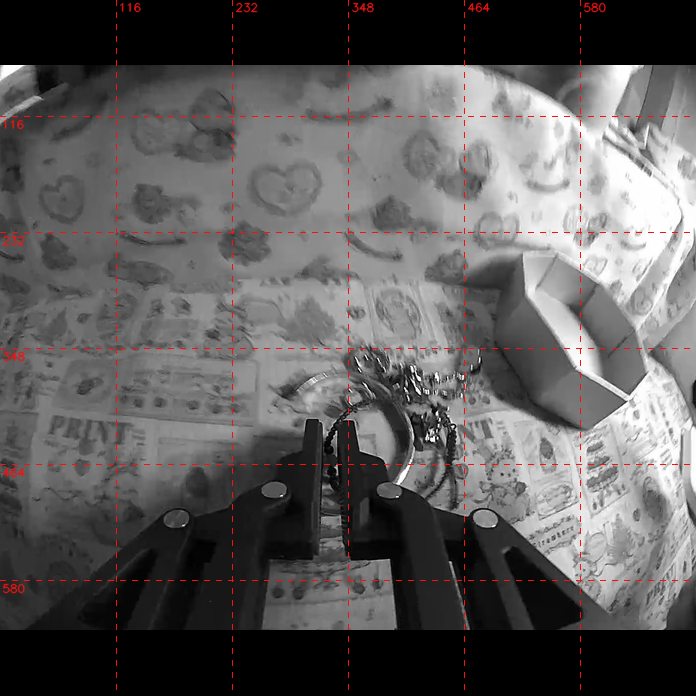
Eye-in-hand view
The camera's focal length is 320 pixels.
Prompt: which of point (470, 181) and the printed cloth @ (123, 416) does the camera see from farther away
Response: point (470, 181)

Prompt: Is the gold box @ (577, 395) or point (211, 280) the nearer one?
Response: the gold box @ (577, 395)

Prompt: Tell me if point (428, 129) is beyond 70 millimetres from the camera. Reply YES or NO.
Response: YES

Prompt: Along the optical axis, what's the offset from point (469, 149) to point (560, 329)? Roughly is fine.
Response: roughly 72 millimetres

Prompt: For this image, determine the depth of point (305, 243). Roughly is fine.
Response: roughly 171 millimetres

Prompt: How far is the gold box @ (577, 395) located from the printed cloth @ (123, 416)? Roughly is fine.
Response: roughly 232 millimetres

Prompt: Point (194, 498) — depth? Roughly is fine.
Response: roughly 104 millimetres

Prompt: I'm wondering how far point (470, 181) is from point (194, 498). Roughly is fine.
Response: roughly 202 millimetres

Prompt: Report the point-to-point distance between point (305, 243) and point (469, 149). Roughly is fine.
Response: roughly 106 millimetres

